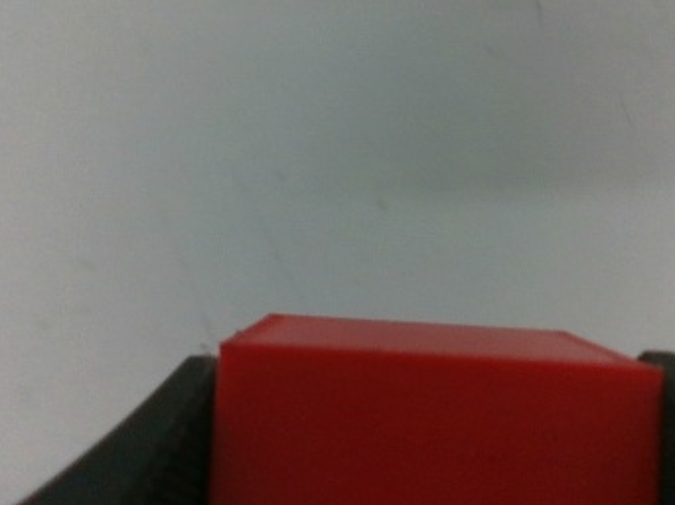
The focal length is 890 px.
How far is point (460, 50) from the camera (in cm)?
24.5
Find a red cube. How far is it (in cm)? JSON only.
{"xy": [435, 436], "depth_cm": 9.8}
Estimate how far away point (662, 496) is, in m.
0.101
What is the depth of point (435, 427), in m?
0.099
